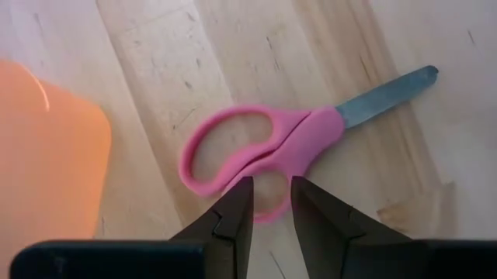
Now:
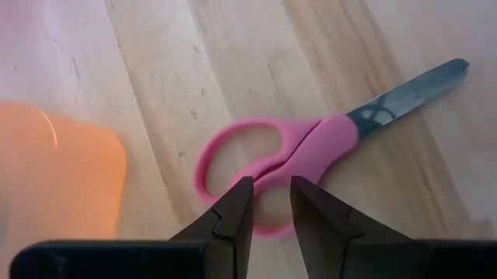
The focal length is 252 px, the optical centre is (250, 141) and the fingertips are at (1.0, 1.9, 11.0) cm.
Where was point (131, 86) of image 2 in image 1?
[114, 52]
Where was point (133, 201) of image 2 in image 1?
[118, 177]
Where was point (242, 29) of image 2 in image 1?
out of view
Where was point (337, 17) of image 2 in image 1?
out of view
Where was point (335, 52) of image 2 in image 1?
[333, 30]
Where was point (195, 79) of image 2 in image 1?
[189, 48]
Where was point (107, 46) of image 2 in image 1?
[82, 5]
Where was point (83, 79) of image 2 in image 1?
[50, 41]
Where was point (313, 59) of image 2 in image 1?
[312, 34]
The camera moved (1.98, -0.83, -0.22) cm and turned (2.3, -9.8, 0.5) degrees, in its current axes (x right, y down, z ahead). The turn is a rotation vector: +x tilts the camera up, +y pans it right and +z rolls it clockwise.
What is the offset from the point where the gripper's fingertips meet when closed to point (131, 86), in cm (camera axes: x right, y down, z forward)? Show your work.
Match in image 1: (114, 52)
Lens distortion: small
Corrected for the turn = (114, 52) rotated by (-2.3, 9.8, -0.5) degrees = (166, 70)
Shift in x = 166 - 131 = 35 px
Pixels from centre = 166 - 250 = -84 px
Depth = (focal length * move right - pixels from centre * move ahead) / shift = (252 * 1.98 - (-84) * (-0.22)) / 35 = (498.96 - 18.48) / 35 = 480.48 / 35 = 13.7 cm
Right of the camera = (x - centre x) * depth / focal length = (131 - 250) * 13.7 / 252 = -6.5 cm
Down from the camera = (y - centre y) * depth / focal length = (86 - 141) * 13.7 / 252 = -3.0 cm
From the fingertips = (right, down, depth) - fingertips = (-6.5, -3.0, 13.7) - (1.0, 1.9, 11.0) = (-7.5, -4.9, 2.7) cm
Would the fingertips close on that exact spot? no
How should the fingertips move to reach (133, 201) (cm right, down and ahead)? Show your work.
Match in image 1: (118, 177)
Lens distortion: small
Corrected for the turn = (118, 177) rotated by (-2.3, 9.8, -0.5) degrees = (169, 185)
Shift in x = 169 - 133 = 36 px
Pixels from centre = 169 - 250 = -81 px
Depth = (focal length * move right - pixels from centre * move ahead) / shift = (252 * 1.98 - (-81) * (-0.22)) / 36 = (498.96 - 17.82) / 36 = 481.14 / 36 = 13.4 cm
Right of the camera = (x - centre x) * depth / focal length = (133 - 250) * 13.4 / 252 = -6.2 cm
Down from the camera = (y - centre y) * depth / focal length = (201 - 141) * 13.4 / 252 = 3.2 cm
From the fingertips = (right, down, depth) - fingertips = (-6.2, 3.2, 13.4) - (1.0, 1.9, 11.0) = (-7.2, 1.3, 2.4) cm
Would the fingertips close on that exact spot? no
